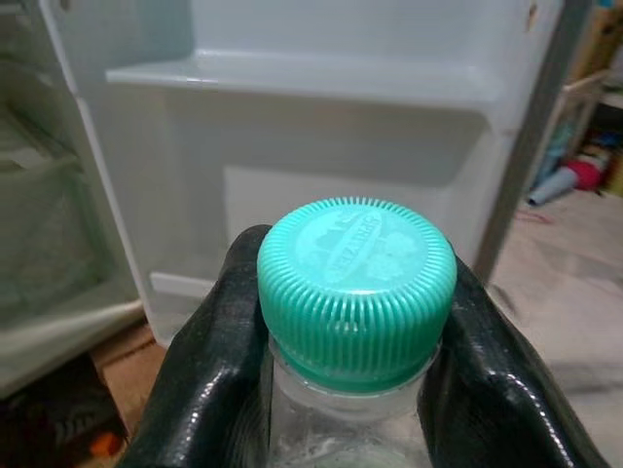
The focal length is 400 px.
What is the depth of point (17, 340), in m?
0.552
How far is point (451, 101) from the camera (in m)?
0.293
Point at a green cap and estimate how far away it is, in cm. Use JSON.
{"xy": [357, 272], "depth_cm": 6.1}
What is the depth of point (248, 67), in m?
0.338
